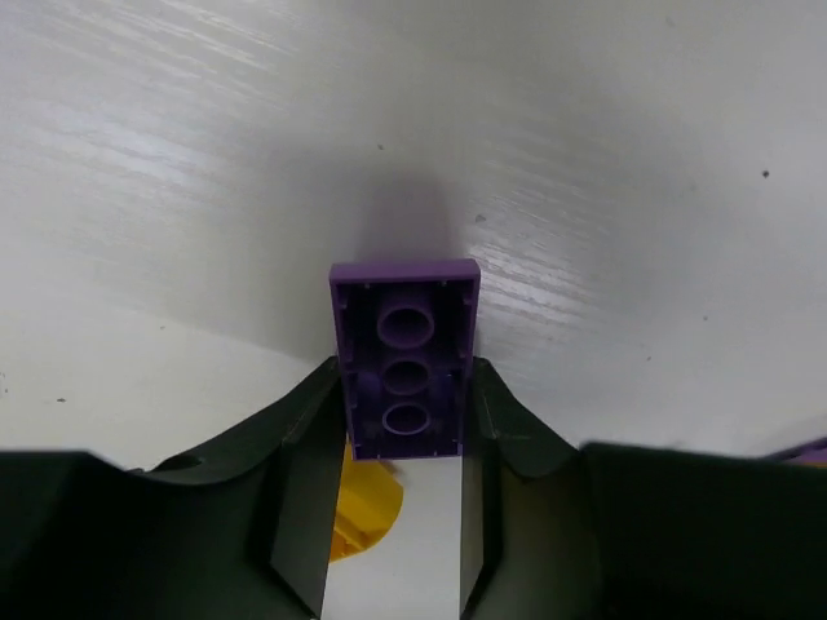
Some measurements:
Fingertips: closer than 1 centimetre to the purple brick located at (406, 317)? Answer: No
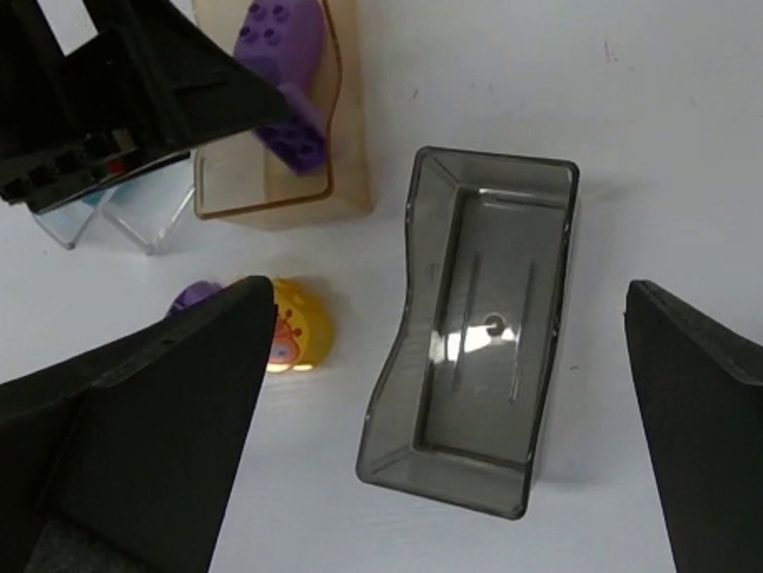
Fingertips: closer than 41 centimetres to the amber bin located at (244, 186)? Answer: Yes
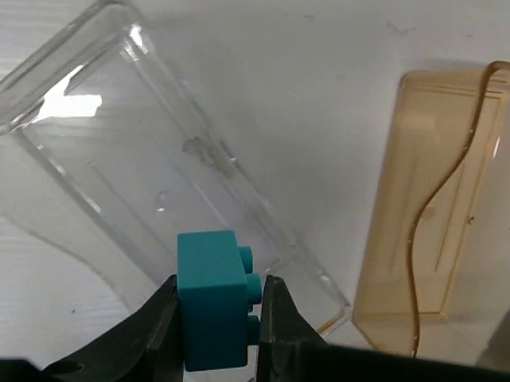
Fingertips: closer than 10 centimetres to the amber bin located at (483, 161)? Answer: No
